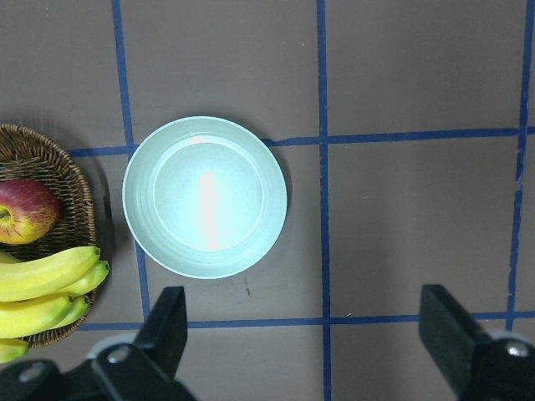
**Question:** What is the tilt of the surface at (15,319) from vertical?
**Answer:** about 78°

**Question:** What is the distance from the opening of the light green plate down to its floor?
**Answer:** about 1.9 cm

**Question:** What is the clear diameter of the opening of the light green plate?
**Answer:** about 18.6 cm

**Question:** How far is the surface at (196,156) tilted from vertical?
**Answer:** about 87°

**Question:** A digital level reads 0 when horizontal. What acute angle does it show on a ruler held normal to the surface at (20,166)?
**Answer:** about 85°

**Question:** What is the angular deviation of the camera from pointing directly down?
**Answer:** about 10°

